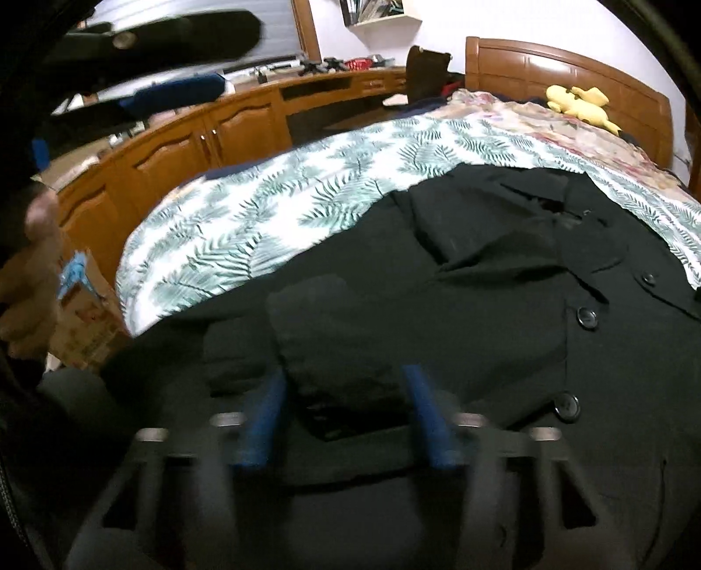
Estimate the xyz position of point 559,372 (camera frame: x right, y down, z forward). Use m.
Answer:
(0.135, 0.048, 0.130)

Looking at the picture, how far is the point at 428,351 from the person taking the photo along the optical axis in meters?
0.15

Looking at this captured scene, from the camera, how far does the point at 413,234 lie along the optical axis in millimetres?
253

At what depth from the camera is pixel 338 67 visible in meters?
1.21

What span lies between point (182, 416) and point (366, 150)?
56.3 cm

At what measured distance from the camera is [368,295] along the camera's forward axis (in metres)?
0.20

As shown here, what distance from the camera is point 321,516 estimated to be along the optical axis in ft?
0.30

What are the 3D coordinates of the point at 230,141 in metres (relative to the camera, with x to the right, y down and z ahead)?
(-0.485, -0.636, 0.892)

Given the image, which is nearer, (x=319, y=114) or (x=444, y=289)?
(x=444, y=289)

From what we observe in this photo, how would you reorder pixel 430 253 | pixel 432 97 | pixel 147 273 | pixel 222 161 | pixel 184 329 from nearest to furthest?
pixel 184 329 < pixel 430 253 < pixel 147 273 < pixel 222 161 < pixel 432 97

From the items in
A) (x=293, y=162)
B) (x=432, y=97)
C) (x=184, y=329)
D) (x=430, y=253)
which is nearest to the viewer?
(x=184, y=329)

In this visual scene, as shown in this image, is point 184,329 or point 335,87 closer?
point 184,329

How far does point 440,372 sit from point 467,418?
7.0 centimetres

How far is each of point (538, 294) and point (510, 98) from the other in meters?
1.59

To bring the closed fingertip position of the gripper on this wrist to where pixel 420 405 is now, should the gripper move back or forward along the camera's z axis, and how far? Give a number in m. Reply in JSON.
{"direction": "back", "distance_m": 0.043}

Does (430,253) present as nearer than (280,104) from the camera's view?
Yes

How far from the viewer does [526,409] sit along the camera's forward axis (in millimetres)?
116

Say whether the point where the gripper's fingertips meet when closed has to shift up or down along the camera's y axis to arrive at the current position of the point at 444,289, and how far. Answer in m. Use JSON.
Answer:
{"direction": "up", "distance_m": 0.043}

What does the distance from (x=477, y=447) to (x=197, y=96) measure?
0.633ft

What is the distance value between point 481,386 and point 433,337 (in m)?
0.04

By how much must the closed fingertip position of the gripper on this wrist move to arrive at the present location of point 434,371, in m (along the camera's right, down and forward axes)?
(0.047, 0.005, 0.014)

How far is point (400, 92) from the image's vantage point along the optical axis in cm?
141.5

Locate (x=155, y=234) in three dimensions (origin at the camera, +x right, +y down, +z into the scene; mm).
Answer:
(-341, -111, 377)

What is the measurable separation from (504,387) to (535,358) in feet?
0.10

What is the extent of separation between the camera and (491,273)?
0.592 feet

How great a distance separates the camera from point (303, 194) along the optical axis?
0.38m

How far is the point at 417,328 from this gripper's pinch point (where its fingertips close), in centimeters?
5.7
